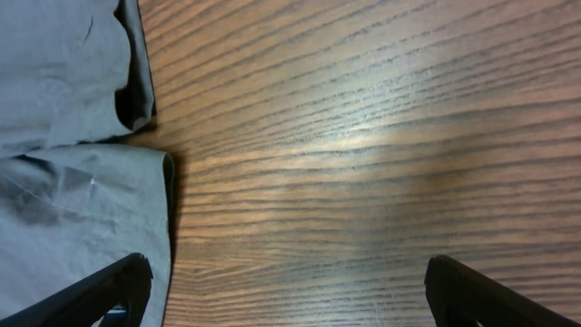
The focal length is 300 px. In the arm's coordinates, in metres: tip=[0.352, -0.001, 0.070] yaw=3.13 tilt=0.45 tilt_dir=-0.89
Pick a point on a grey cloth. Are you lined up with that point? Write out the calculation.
Grey cloth: pixel (85, 207)
Going straight down, the gripper lands at: (329, 210)
Error right in the image ≈ -0.193 m
Error up in the image ≈ -0.014 m
Image right, in the arm's axes = (cos(yaw), sin(yaw)) = (cos(3.13), sin(3.13)) = (-1.000, 0.012)
Image up, in the arm's axes = (-sin(yaw), cos(yaw)) = (-0.012, -1.000)
Move = error right · image right + error up · image up = -0.193 · (-1.000, 0.012) + (-0.014) · (-0.012, -1.000) = (0.193, 0.012) m
Goal = tip + move = (0.352, -0.001) + (0.193, 0.012) = (0.545, 0.011) m
Length of the move = √(0.193² + 0.012²) = 0.193 m
Lined up (within 0.02 m)? 0.193 ≥ 0.02, so no
